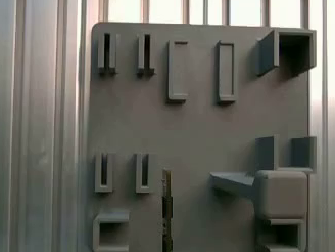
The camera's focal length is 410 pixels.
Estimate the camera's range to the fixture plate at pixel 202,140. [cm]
I'd say 38 cm.
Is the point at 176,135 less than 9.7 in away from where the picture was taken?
No.
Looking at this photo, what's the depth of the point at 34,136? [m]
About 0.37 m from the camera.
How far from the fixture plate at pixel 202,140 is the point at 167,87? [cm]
I'd say 6 cm.
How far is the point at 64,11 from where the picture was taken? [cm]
That's 39 cm.
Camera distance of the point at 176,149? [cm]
Maybe 38 cm.
